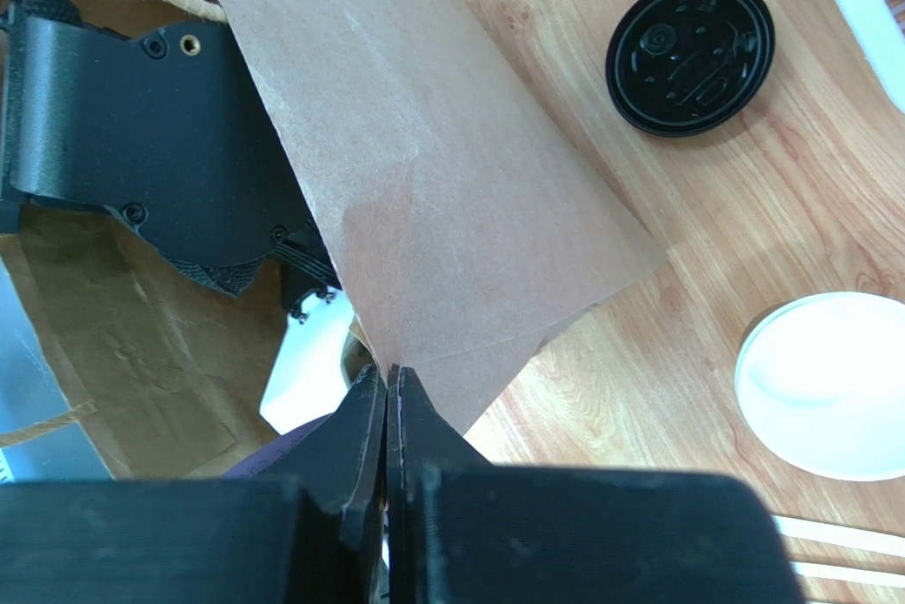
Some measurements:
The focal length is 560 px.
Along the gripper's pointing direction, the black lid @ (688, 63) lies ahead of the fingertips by 25.7 centimeters.
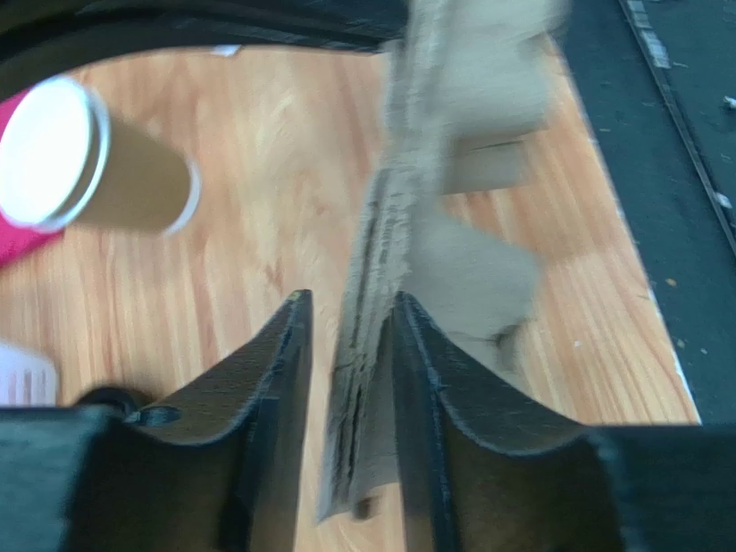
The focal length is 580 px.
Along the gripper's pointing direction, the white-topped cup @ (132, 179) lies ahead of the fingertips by 17.5 centimeters.
